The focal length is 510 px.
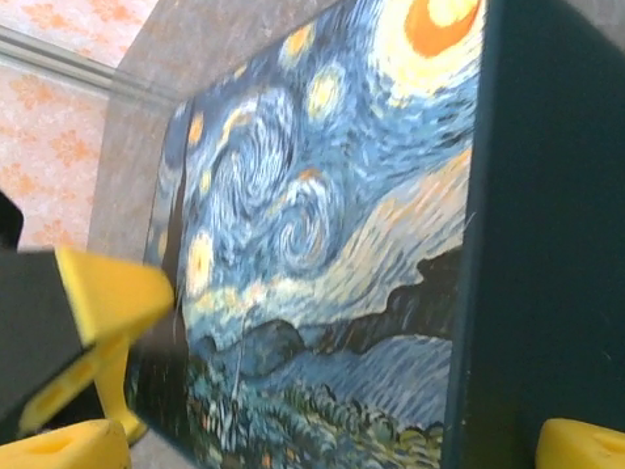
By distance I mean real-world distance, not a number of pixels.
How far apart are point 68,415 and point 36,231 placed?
1.839ft

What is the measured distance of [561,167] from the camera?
0.097 metres

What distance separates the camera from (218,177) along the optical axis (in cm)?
17.1

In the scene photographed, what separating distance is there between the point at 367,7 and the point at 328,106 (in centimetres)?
2.4

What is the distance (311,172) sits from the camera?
125mm

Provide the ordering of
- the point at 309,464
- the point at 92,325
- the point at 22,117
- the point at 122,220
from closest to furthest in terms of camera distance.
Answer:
the point at 309,464
the point at 92,325
the point at 122,220
the point at 22,117

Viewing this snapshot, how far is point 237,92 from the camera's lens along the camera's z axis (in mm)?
168

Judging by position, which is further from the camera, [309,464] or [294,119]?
[294,119]

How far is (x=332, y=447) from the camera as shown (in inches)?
4.02

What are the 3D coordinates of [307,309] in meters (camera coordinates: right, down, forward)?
(-0.001, 0.017, 0.117)

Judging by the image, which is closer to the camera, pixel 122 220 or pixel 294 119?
pixel 294 119

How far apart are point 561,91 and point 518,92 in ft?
0.051

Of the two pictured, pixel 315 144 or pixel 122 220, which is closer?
pixel 315 144

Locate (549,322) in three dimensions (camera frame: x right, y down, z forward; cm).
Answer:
(4.4, 1.7, 9.4)

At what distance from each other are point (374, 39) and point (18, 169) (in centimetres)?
74.0

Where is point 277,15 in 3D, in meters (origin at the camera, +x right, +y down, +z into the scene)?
(-0.023, -0.142, 0.337)

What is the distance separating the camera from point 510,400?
0.282ft

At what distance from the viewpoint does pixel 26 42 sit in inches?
29.04

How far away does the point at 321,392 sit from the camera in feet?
0.354

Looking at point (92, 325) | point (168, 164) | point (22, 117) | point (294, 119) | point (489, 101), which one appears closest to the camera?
point (489, 101)

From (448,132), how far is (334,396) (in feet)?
0.186

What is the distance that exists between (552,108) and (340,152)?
4.4 centimetres

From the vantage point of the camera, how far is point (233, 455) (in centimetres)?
13.4
